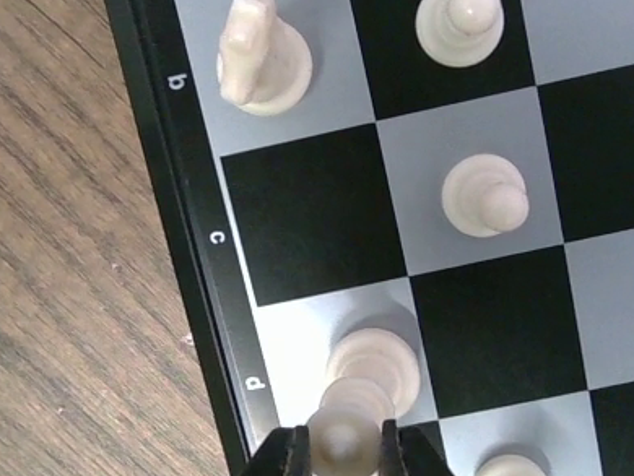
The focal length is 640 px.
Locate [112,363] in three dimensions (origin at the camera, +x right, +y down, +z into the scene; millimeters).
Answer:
(-49, 30, 153)

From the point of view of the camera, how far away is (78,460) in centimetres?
15.8

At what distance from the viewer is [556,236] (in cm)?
12.5

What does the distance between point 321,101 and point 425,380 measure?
6.1cm

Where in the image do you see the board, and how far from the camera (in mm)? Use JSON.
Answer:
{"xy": [165, 169], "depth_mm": 128}

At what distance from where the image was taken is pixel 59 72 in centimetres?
14.2

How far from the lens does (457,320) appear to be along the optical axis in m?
0.13

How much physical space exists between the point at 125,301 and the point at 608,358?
0.11 m

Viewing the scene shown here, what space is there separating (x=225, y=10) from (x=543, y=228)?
75 millimetres

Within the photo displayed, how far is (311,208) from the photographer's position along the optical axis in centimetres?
12.7

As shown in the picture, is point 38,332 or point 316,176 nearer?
point 316,176

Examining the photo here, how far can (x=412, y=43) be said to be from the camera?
12.1 cm

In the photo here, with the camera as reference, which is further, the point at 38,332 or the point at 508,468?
the point at 38,332

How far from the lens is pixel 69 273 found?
150 millimetres

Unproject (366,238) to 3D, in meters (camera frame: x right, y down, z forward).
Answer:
(0.010, 0.000, 0.127)

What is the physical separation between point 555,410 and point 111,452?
0.10 meters

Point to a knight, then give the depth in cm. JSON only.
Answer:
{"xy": [259, 56], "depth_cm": 9.6}

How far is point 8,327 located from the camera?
153mm

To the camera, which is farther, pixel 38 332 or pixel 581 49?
pixel 38 332
